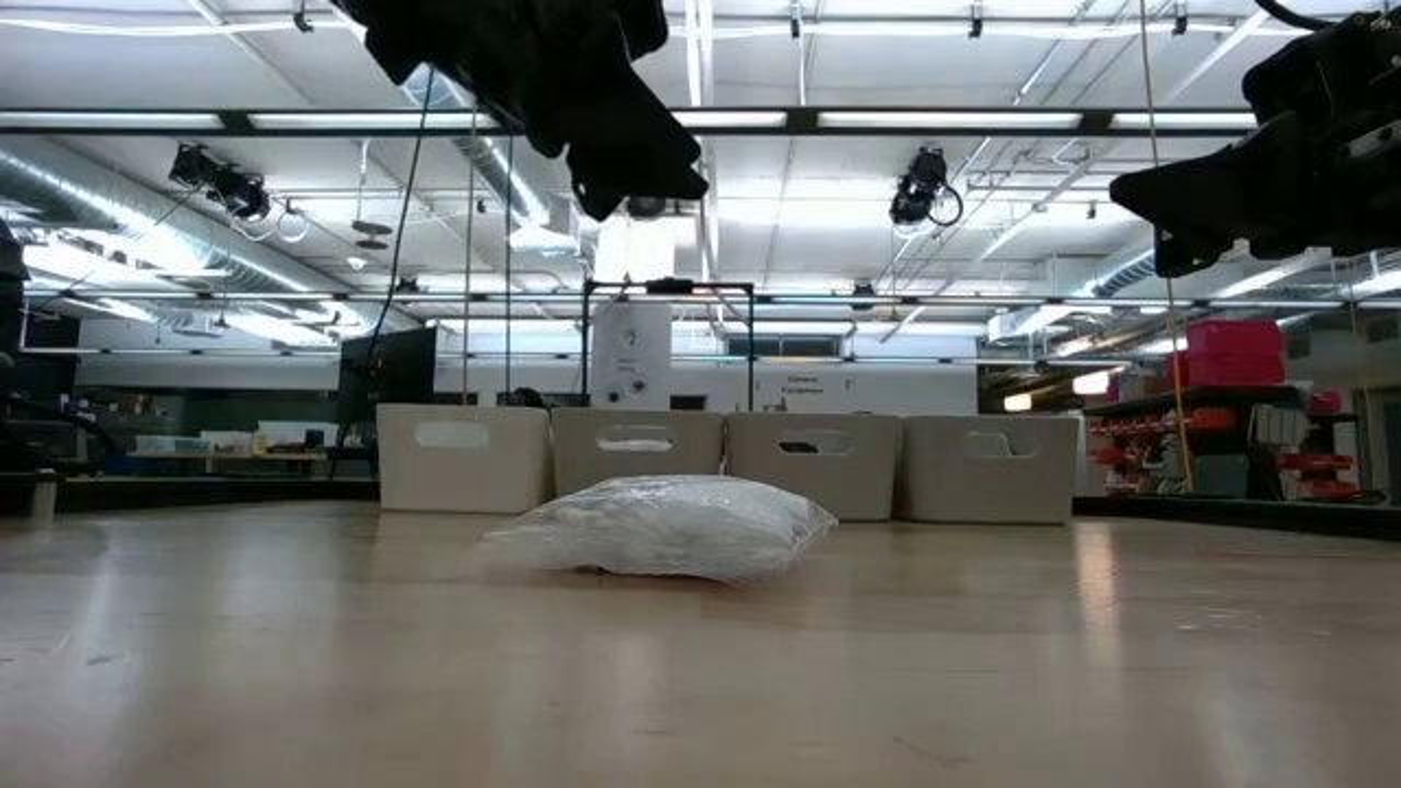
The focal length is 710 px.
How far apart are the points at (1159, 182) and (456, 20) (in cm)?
38.7
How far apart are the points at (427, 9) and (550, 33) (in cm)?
10.6
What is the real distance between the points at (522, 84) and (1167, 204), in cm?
34.6
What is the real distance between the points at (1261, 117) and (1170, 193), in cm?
9.7
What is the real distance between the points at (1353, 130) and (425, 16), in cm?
47.4
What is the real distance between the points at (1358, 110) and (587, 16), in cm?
38.6
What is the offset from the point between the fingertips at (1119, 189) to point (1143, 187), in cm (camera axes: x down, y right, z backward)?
0.1, 0.8, 0.9
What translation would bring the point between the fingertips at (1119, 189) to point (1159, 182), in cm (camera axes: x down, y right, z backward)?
0.0, 1.5, 1.1
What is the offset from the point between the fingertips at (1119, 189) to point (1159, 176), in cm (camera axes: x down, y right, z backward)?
-0.4, 1.5, 1.0
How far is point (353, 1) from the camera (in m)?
0.425
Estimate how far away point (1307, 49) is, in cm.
36.8
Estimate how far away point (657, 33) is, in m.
0.430
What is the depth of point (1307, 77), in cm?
37.3
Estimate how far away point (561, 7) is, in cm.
38.3
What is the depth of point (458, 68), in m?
0.394
